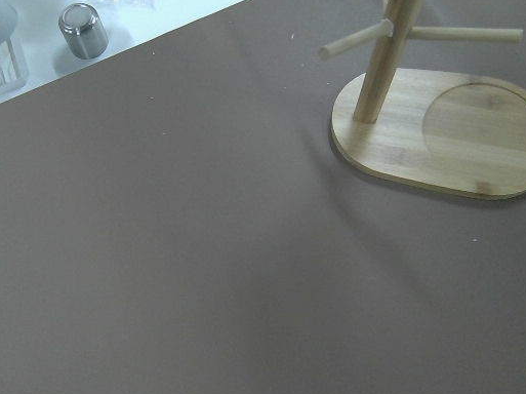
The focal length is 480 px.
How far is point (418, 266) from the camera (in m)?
0.442
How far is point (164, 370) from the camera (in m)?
0.431
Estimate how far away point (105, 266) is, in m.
0.471
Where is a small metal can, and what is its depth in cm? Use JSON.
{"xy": [81, 27], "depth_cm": 67.9}
